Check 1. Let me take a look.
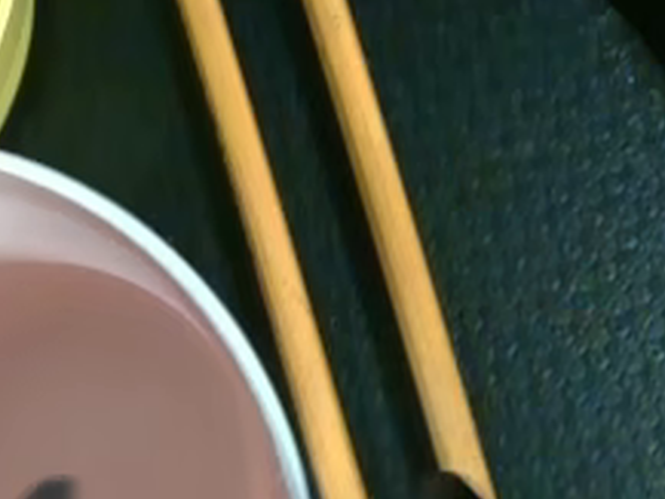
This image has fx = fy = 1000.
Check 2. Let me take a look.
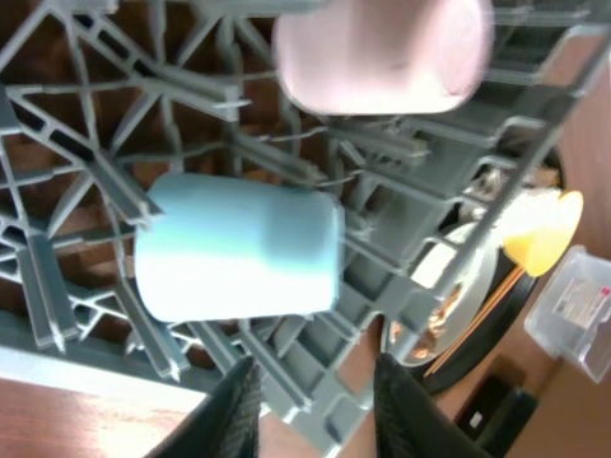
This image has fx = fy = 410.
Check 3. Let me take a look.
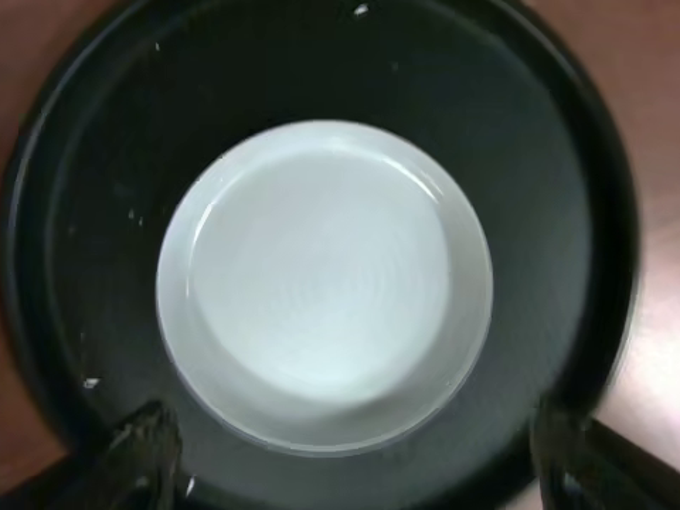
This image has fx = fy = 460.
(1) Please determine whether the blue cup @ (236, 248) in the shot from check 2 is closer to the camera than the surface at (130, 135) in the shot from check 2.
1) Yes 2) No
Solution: 1
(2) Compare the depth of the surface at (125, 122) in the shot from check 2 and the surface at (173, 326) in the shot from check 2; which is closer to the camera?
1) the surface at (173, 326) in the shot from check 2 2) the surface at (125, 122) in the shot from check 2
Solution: 2
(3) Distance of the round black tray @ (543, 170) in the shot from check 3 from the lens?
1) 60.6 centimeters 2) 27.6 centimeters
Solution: 2
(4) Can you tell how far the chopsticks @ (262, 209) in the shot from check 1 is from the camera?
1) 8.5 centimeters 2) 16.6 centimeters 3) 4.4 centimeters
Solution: 2
